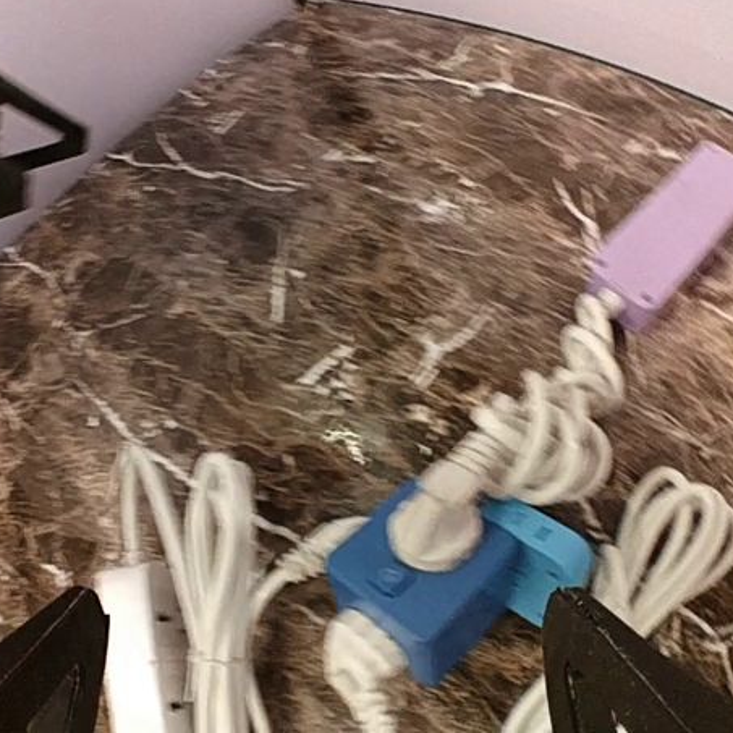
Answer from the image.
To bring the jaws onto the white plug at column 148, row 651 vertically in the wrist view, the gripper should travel 155 millimeters down.
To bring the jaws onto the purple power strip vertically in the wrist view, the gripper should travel 19 millimeters up.
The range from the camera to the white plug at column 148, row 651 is 240 millimeters.
